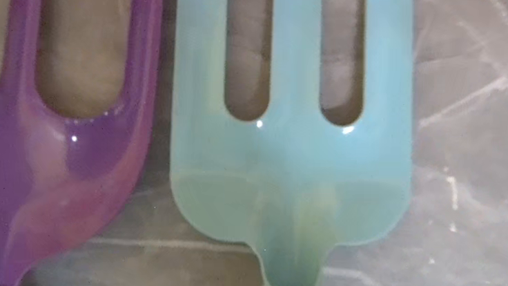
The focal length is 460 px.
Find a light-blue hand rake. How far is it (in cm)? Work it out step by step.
Position in the image: (298, 185)
Endpoints: (174, 193), (406, 206)
Size in the image = sqrt((406 - 174)^2 + (206 - 193)^2) = 232 px
Physical size: about 6.2 cm
Distance = focal length * physical size / size in the image = 460 * 6.2 / 232 = 12.3 cm
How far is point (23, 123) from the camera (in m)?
0.119
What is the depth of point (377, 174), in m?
0.125
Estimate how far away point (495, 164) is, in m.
0.135
